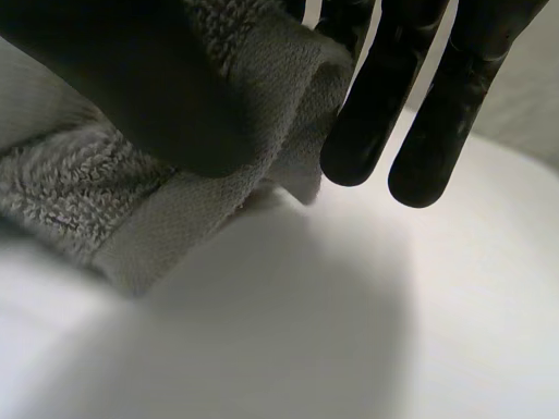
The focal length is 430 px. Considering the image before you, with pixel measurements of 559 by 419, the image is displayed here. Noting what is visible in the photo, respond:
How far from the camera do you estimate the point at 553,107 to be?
21.89 inches

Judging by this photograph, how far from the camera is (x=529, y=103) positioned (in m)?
0.562

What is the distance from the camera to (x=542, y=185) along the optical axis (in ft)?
1.670

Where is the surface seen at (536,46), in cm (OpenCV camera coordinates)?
(32.7, -20.8, 53.0)

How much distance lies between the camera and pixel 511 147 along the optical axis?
1.928 feet

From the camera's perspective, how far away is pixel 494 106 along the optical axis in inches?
22.53

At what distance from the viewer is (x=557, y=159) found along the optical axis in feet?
1.917

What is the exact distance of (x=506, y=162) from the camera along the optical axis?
0.531 meters

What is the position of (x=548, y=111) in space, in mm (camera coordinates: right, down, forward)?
(360, -131, 560)

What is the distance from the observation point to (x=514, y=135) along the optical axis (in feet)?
1.912

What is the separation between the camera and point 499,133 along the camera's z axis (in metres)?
0.586
